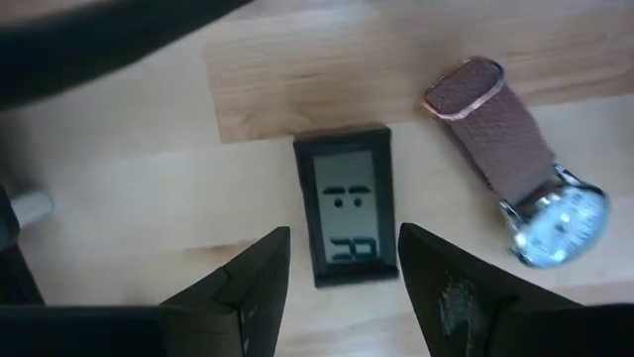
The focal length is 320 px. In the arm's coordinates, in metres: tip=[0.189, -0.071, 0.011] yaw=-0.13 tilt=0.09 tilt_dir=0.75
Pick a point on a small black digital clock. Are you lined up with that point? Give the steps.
Small black digital clock: pixel (346, 217)
Spot straight below the gripper: (343, 220)
Offset right in the image ≈ 0.001 m
Offset up in the image ≈ 0.001 m
Image right, in the arm's axes = (cos(yaw), sin(yaw)) = (cos(-0.13), sin(-0.13)) = (0.992, -0.130)
Image up, in the arm's axes = (-sin(yaw), cos(yaw)) = (0.130, 0.992)
Move = offset right × image right + offset up × image up = 0.001 × (0.992, -0.130) + 0.001 × (0.130, 0.992) = (0.001, 0.001) m
Target = tip + move = (0.189, -0.071) + (0.001, 0.001) = (0.190, -0.070) m
Distance to move = √(0.001² + 0.001²) = 0.001 m
Lined up (within 0.02 m)? 0.001 < 0.02, so yes
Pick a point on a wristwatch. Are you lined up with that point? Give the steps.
Wristwatch: pixel (528, 178)
Spot straight below the gripper: (343, 220)
Offset right in the image ≈ 0.067 m
Offset up in the image ≈ 0.018 m
Image right, in the arm's axes = (cos(yaw), sin(yaw)) = (cos(-0.13), sin(-0.13)) = (0.992, -0.130)
Image up, in the arm's axes = (-sin(yaw), cos(yaw)) = (0.130, 0.992)
Move = offset right × image right + offset up × image up = 0.067 × (0.992, -0.130) + 0.018 × (0.130, 0.992) = (0.069, 0.009) m
Target = tip + move = (0.189, -0.071) + (0.069, 0.009) = (0.258, -0.062) m
Distance to move = √(0.069² + 0.009²) = 0.070 m
Lined up (within 0.02 m)? 0.070 ≥ 0.02, so no
